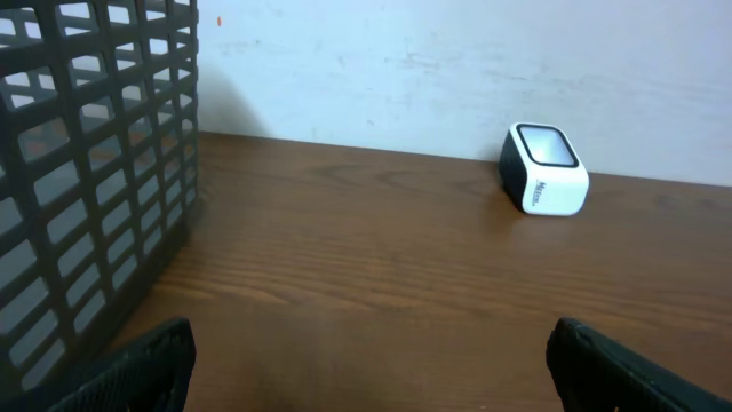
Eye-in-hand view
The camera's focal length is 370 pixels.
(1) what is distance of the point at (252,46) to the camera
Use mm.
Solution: 534 millimeters
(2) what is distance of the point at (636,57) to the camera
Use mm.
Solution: 546 millimeters
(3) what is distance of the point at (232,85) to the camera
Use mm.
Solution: 561 millimeters
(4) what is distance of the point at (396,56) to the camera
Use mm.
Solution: 543 millimeters
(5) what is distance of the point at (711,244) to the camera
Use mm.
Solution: 485 millimeters
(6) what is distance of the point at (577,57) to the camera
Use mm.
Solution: 545 millimeters
